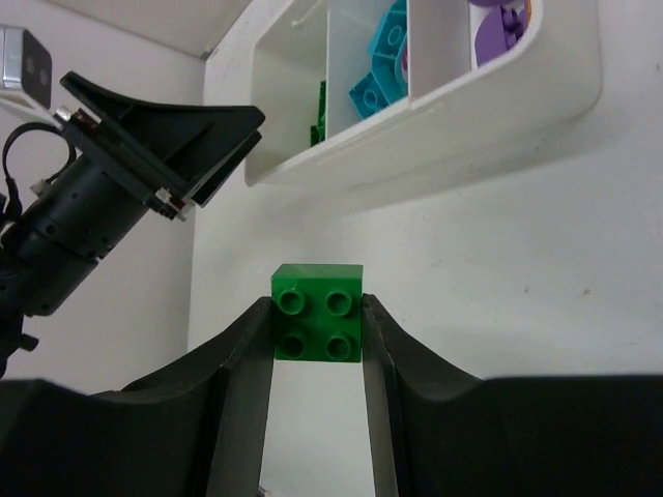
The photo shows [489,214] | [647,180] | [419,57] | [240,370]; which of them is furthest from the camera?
[489,214]

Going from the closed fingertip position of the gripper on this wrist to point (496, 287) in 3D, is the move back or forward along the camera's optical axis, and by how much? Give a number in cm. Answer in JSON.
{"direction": "forward", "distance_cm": 11.1}

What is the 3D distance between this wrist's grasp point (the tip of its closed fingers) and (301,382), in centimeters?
31.2

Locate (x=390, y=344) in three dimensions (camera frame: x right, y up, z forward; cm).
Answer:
(1.3, -2.2, 9.6)

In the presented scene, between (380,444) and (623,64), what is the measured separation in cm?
23.4

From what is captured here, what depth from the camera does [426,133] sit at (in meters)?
0.24

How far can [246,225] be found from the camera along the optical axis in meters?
0.59

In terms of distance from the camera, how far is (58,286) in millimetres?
269

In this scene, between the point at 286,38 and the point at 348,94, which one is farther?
the point at 286,38

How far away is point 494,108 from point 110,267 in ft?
2.46

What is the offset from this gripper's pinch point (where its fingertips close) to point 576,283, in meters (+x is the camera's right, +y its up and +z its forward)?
(0.138, 0.002, 0.073)

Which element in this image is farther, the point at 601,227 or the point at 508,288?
the point at 508,288

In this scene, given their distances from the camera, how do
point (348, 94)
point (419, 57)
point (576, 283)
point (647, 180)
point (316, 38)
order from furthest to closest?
point (316, 38), point (348, 94), point (419, 57), point (576, 283), point (647, 180)

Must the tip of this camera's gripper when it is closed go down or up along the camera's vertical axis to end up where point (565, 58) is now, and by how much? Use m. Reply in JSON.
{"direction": "up", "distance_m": 0.105}

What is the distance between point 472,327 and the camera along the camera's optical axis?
0.27 meters

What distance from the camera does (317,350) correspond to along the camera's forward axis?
142 mm

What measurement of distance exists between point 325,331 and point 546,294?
15.7cm

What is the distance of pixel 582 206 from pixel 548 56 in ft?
0.29

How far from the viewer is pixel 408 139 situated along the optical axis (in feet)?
0.83

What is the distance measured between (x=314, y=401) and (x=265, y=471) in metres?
0.14

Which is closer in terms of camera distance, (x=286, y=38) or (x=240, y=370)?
(x=240, y=370)

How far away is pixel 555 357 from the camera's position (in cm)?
22.8

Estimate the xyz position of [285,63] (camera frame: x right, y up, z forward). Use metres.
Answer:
(-0.046, 0.180, 0.390)

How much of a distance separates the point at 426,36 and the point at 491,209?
0.12 meters

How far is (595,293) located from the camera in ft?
0.70

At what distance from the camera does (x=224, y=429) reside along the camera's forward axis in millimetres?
78

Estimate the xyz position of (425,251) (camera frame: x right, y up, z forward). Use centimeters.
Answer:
(7.0, 0.0, 31.1)
